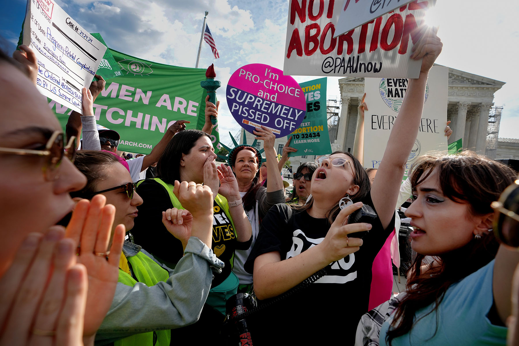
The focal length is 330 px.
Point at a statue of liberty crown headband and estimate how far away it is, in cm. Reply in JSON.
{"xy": [242, 147], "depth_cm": 180.2}
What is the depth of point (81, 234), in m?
0.653
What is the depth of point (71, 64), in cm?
152.4
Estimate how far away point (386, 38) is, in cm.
118.1
